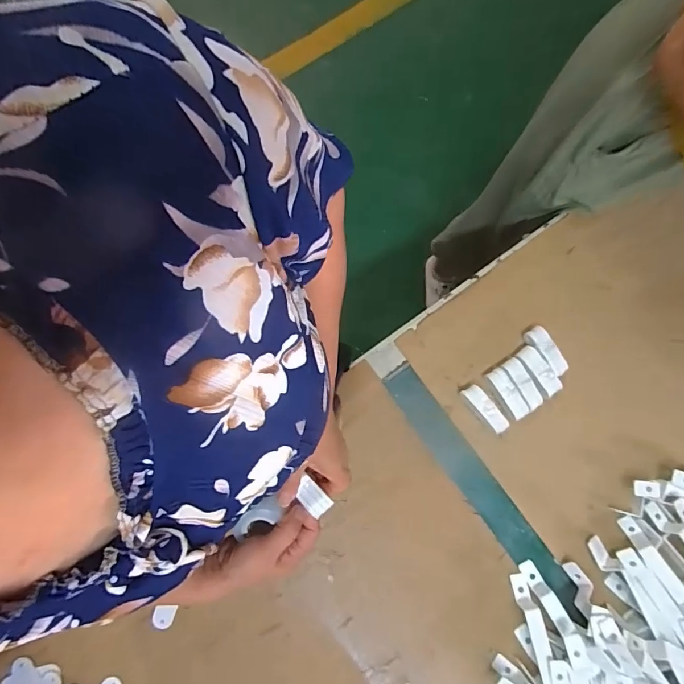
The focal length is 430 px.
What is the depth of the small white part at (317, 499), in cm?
44.6
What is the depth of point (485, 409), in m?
0.61
